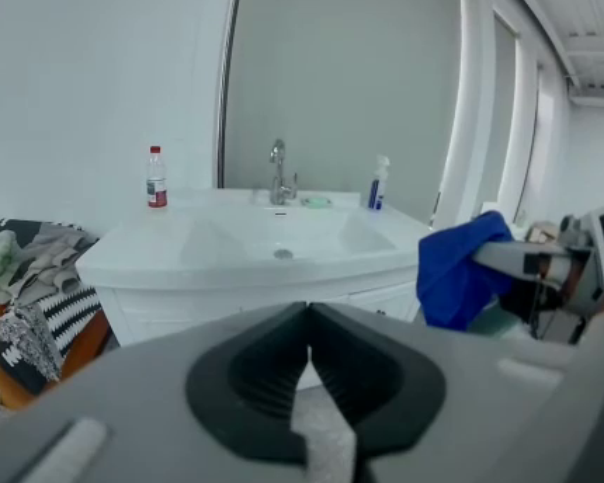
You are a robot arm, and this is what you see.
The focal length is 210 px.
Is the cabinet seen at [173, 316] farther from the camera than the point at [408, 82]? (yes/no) No
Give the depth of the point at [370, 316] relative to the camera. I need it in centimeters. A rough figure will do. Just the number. 9
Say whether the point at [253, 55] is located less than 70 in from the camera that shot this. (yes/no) Yes
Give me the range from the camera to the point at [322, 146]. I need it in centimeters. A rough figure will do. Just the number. 100
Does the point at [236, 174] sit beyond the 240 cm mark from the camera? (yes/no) No
